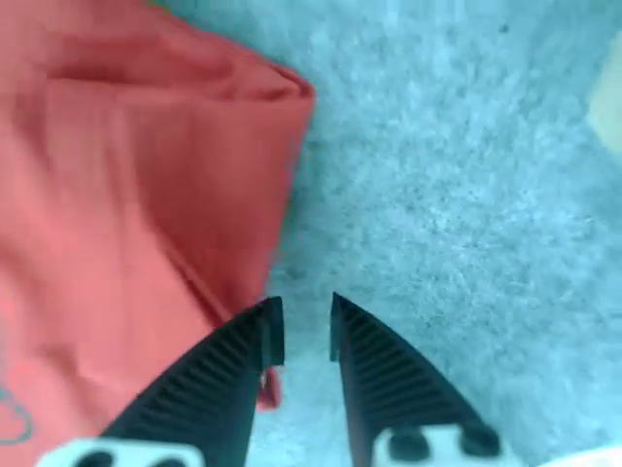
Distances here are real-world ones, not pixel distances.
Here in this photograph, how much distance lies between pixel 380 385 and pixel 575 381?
110 mm

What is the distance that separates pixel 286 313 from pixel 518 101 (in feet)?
0.35

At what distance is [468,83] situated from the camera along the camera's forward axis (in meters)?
0.14

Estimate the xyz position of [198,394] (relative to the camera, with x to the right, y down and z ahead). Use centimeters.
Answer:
(-2.3, 3.4, 9.3)

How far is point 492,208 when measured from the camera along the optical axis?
148 millimetres

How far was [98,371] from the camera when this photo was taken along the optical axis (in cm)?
15.5

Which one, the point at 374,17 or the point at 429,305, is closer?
the point at 374,17

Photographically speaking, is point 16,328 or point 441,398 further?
point 16,328

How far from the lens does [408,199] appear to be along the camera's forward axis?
0.494 ft

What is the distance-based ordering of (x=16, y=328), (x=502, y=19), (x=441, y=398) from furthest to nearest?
(x=16, y=328) > (x=502, y=19) > (x=441, y=398)

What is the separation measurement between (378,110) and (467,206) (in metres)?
0.04

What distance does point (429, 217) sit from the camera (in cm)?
15.2

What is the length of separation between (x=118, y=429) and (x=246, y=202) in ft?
0.24

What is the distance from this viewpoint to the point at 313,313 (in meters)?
0.17

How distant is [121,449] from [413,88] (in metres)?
0.12

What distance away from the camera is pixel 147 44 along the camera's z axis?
0.13m

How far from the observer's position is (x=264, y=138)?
0.13 m

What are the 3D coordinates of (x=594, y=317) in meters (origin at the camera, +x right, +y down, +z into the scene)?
(0.097, 0.028, 0.150)

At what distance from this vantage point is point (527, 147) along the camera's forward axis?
142mm

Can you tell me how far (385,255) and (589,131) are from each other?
0.247ft

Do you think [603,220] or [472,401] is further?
[472,401]

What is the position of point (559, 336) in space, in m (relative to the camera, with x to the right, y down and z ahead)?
(0.087, 0.035, 0.154)

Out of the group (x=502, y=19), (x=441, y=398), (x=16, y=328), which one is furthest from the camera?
(x=16, y=328)
